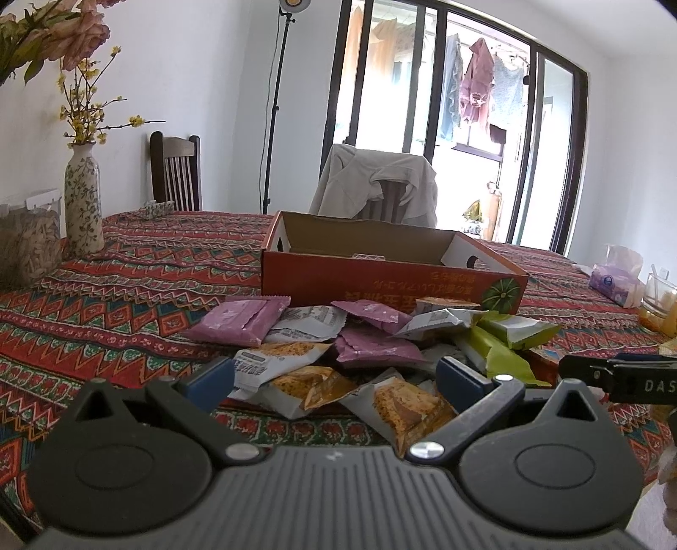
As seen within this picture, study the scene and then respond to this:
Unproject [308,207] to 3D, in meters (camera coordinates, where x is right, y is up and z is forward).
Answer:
(-0.187, 0.502, 2.079)

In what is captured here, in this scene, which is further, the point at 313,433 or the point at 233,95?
the point at 233,95

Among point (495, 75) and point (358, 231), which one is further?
point (495, 75)

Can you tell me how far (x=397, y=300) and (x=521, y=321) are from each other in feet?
0.454

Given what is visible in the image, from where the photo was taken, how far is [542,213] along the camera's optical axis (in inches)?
97.39

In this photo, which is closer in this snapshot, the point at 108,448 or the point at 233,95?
the point at 108,448

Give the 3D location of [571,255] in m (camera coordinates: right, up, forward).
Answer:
(2.255, 0.257, 2.423)

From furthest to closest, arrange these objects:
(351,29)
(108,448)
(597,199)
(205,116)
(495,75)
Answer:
(495,75)
(597,199)
(351,29)
(205,116)
(108,448)

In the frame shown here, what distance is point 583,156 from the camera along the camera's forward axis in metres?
2.141

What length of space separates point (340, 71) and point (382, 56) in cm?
74.2

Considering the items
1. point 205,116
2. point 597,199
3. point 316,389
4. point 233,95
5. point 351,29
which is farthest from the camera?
point 597,199

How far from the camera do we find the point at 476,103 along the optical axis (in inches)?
106.46

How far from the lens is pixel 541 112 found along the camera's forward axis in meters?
2.025

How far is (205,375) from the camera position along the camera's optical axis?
105 mm

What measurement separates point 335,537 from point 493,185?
455.0 cm

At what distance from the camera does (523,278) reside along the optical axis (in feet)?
1.169

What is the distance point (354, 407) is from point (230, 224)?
0.579 metres

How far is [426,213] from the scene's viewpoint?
134.6 cm

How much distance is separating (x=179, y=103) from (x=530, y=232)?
9.405ft

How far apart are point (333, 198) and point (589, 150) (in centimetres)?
263.0

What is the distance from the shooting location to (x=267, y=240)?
345 millimetres

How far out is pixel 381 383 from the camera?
0.691 feet

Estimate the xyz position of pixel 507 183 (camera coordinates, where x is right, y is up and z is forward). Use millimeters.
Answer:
(2299, 1331, 3682)
